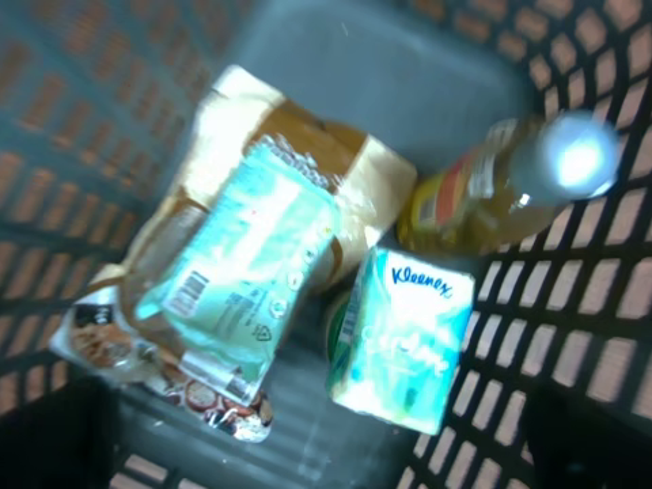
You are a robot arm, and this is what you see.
Compute the depth of the spot at pixel x=413, y=393 in camera coordinates. -> 7.7in
Can you measure the spot at pixel x=412, y=140 to the spot at pixel x=228, y=454? -> 10.1in
How far off is the spot at pixel x=298, y=261 from whoever took this picture? -> 10.3in
Give me the depth of the spot at pixel x=26, y=102. -> 6.3in
Estimate the distance from the camera to the spot at pixel x=546, y=338. -> 8.8in
Is the spot at pixel x=228, y=454 at less than 20in from the camera? -> Yes
Where along the depth axis is the spot at pixel x=412, y=140, counting from the camera? -> 12.9in
What's the range from the camera to the spot at pixel x=420, y=93? -> 13.1in
